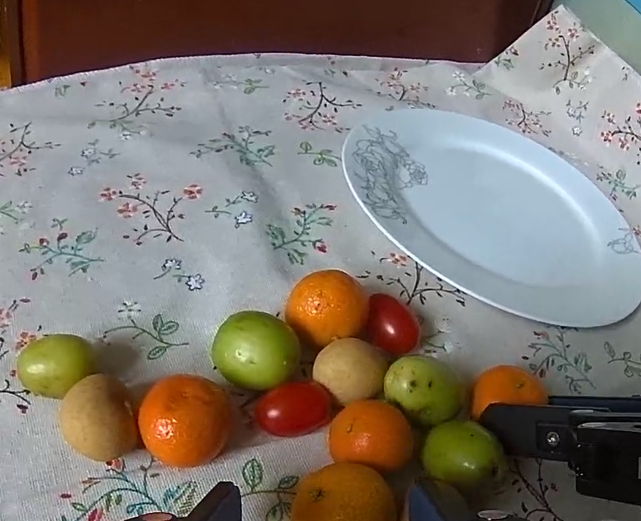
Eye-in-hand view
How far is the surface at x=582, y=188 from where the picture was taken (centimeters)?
I'd estimate 36.5 centimeters.
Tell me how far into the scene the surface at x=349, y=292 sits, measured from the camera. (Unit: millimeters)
The surface at x=349, y=292 sits about 216 millimeters away.
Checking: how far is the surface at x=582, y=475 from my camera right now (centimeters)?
Estimated at 12.5 centimeters.
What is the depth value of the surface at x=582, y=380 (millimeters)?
244 millimeters, roughly.
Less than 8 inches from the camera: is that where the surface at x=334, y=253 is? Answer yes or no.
no
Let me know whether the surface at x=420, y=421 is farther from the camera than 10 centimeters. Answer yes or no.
yes
